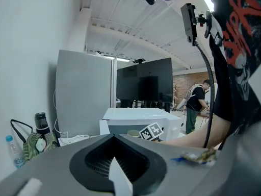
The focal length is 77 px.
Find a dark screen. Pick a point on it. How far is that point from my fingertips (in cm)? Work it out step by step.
Where the fingertips would meet: pixel (126, 130), depth ≈ 11.0 cm
Dark screen: pixel (143, 86), depth ≈ 138.1 cm
Ahead = object depth - fingertip depth = 138.1 - 11.0 = 127.1 cm
Right of the fingertips ≈ 40.0 cm
Down from the fingertips ≈ -22.8 cm
Total distance = sqrt(ahead^2 + right^2 + down^2) = sqrt(127.1^2 + 40.0^2 + (-22.8)^2) = 135.2 cm
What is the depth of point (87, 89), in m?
0.65
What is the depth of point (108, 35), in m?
1.91
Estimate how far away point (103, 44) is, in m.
2.64
